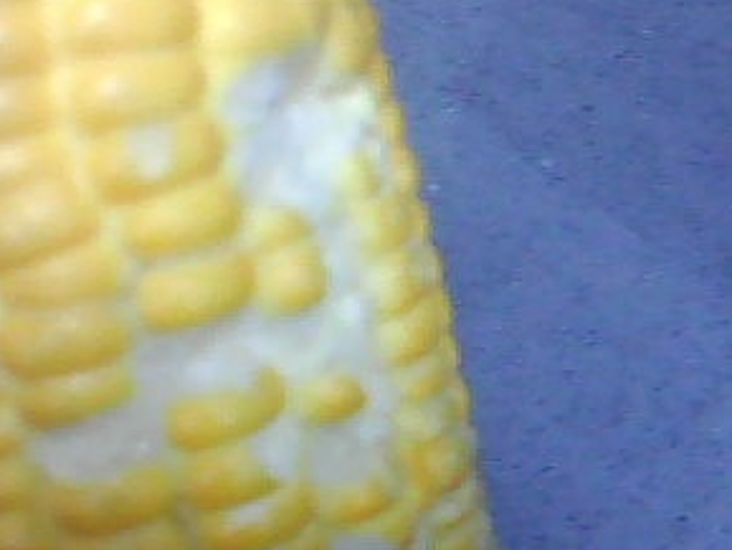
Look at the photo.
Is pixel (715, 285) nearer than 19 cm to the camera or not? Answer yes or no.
No

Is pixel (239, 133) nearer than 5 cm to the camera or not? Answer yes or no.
No

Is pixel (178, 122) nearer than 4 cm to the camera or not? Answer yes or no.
No

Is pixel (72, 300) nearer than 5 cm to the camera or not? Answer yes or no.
No

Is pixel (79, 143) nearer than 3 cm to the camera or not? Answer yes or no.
No

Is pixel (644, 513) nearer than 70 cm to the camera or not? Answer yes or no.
Yes

